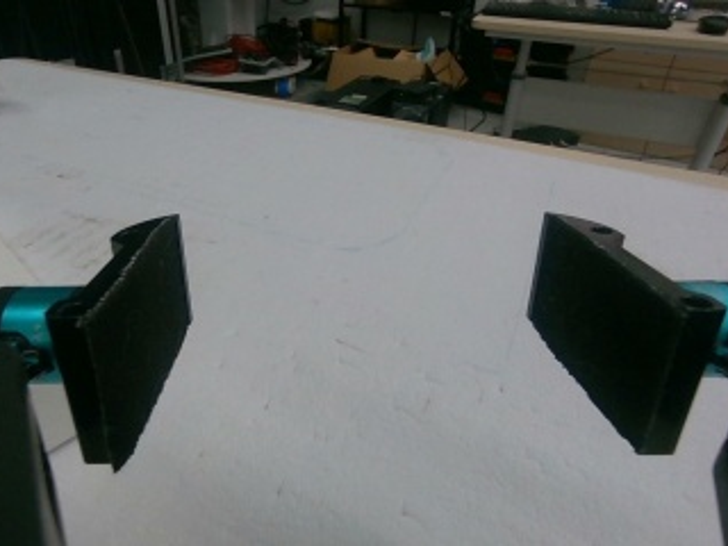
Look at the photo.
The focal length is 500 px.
Which one is closer to the lens, the spot at (58, 342) or the spot at (513, 412), in this image?
Answer:
the spot at (58, 342)
Let me check the distance from the spot at (356, 401) to the spot at (513, 412). (Unit: millimetres)
Answer:
56 millimetres
Which object, the spot at (278, 92) or the spot at (342, 321), has more distance to the camera?
Answer:
the spot at (278, 92)
As seen in the photo, which lies farther from the camera: the spot at (26, 89) or the spot at (356, 401)?
Answer:
the spot at (26, 89)
Depth to the spot at (410, 406), please. (Unit: millimetres)
Answer:
181 millimetres
If you stretched a string from the spot at (58, 342) straight to the spot at (26, 89), how long would it be, in millimetres?
Answer:
556 millimetres
